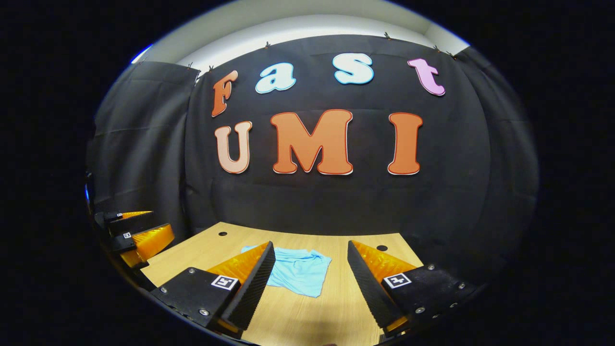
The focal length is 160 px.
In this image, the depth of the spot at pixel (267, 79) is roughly 62.1 centimetres.
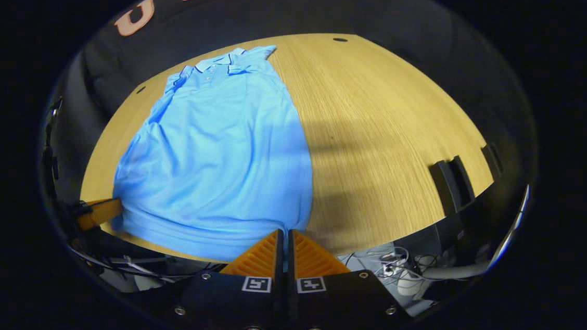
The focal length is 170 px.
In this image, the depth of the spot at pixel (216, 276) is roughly 6.1 centimetres.
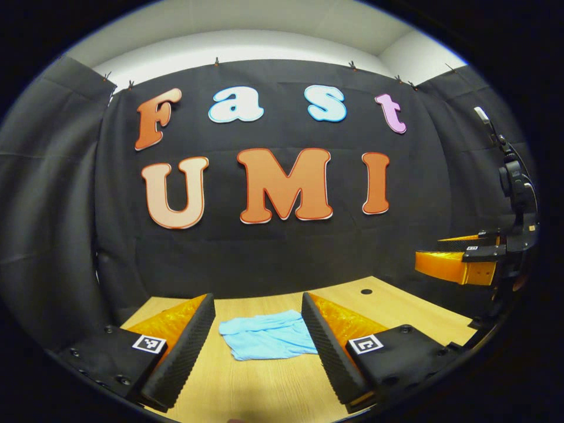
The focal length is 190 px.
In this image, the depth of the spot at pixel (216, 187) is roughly 70.3 centimetres.
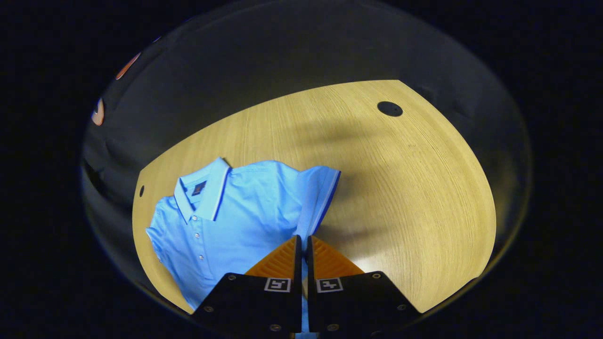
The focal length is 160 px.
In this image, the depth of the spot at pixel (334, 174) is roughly 15.0 centimetres.
